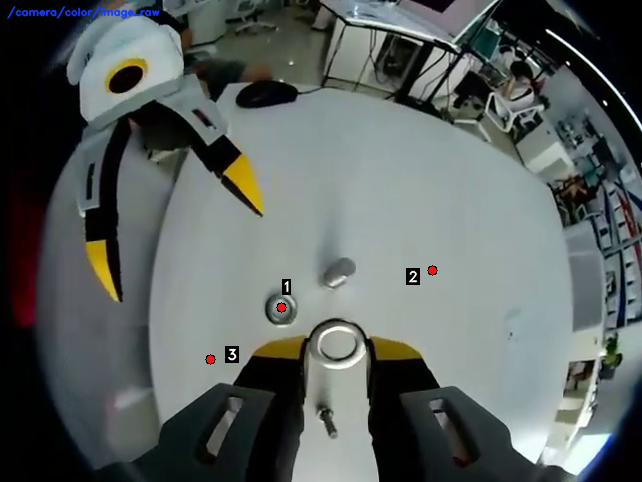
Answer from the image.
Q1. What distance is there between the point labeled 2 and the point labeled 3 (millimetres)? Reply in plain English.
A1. A straight line from the point labeled 2 to the point labeled 3 would be 302 millimetres long.

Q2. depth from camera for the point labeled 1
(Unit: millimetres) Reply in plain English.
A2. The distance from the camera to the point labeled 1 is 224 millimetres.

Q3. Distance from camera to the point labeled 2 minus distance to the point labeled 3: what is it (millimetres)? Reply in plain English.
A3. With the point labeled 3 set to zero depth, the point labeled 2 sits at 74 millimetres.

